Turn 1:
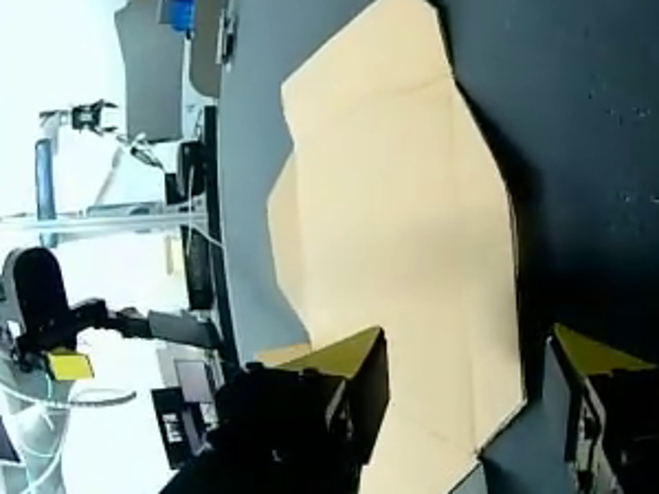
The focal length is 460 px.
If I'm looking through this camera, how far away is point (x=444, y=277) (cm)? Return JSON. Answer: {"estimate_cm": 15.9}
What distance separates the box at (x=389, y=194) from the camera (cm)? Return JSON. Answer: {"estimate_cm": 19.2}
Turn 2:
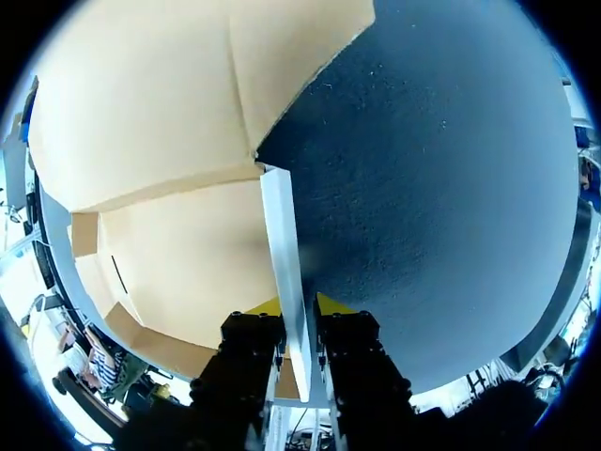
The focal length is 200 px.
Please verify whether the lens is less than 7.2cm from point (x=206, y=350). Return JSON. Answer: {"estimate": false}
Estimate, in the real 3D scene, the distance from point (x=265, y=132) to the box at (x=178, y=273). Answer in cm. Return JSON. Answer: {"estimate_cm": 10.9}
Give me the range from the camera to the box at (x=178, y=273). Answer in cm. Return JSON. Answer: {"estimate_cm": 11.7}
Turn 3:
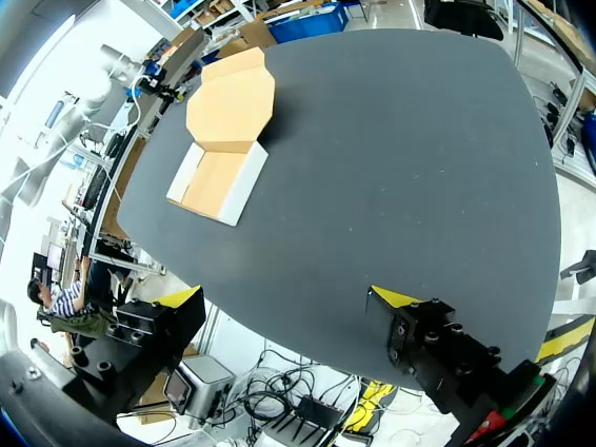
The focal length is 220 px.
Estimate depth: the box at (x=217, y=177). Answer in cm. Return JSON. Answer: {"estimate_cm": 41.6}
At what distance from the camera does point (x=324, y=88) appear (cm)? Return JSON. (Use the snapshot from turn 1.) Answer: {"estimate_cm": 24.8}
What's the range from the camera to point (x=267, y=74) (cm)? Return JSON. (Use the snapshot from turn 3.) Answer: {"estimate_cm": 30.4}
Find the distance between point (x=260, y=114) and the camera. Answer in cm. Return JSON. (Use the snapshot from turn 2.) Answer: {"estimate_cm": 8.3}
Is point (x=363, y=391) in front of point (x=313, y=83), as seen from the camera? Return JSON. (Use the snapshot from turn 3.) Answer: {"estimate": false}
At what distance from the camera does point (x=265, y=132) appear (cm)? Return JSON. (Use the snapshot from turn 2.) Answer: {"estimate_cm": 8.9}
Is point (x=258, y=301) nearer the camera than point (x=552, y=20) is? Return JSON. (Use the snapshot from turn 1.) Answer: {"estimate": false}
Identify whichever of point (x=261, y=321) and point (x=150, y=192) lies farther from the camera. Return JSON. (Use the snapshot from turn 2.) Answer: {"estimate": "point (x=150, y=192)"}
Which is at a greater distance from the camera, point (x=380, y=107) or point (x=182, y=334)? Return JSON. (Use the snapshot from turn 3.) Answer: {"estimate": "point (x=380, y=107)"}
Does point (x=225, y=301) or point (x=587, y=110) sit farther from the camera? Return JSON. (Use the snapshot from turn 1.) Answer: {"estimate": "point (x=225, y=301)"}
